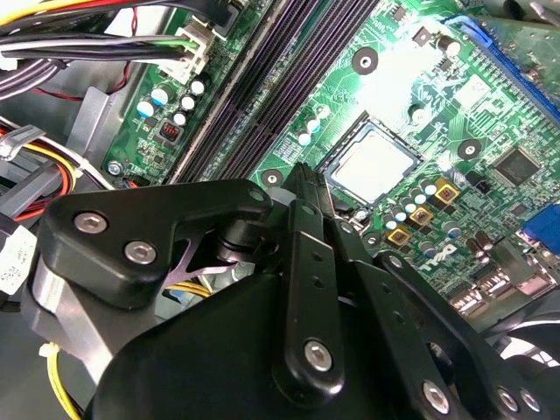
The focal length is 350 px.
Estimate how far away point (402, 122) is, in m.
0.174
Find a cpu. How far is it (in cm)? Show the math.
Location: (372, 161)
Endpoints: (349, 192), (394, 140)
Size in pixels = sqrt((394 - 349)^2 + (192 - 140)^2) = 69 px
Actual size ≈ 3.6 cm
Depth = focal length * actual size / size in pixels = 350 * 3.6 / 69 = 18.3 cm
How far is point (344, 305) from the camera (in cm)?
9.1
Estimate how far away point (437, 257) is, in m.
0.225
